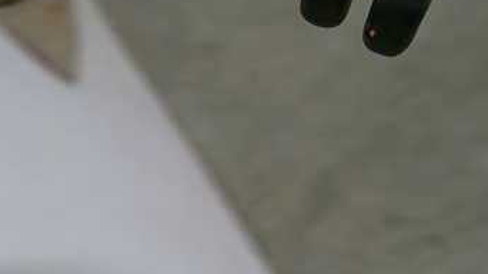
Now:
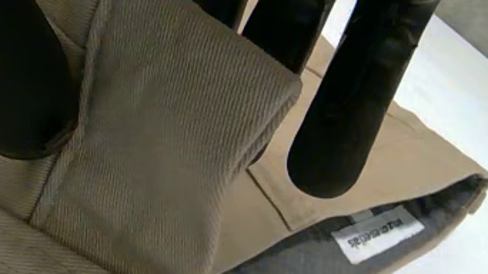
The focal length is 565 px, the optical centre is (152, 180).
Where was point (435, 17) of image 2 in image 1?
[243, 238]
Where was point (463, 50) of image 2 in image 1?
out of view
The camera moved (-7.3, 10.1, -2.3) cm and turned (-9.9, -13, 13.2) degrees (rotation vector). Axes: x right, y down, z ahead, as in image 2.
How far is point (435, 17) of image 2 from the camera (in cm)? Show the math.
In image 1: (243, 238)
Lens distortion: small
Corrected for the turn = (243, 238) rotated by (9.9, 13, -13.2) degrees = (381, 102)
Disparity in y = 102 − 17 = 85 px
Pixels from centre = 102 − 180 = -78 px
Depth = (focal length × move down − pixels from centre × move ahead) ÷ disparity = (565 × 10.1 − (-78) × (-2.3)) ÷ 85 = (5706.5 − 179.4) ÷ 85 = 5527.1 ÷ 85 = 65.0 cm
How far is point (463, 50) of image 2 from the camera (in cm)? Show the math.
In image 1: out of view, so can't triangulate
Depth ≈ 59.3 cm
